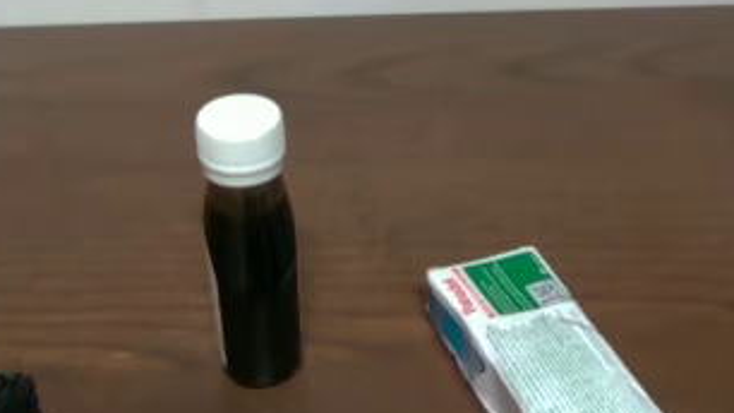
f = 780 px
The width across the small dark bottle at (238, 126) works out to 1.2 inches.
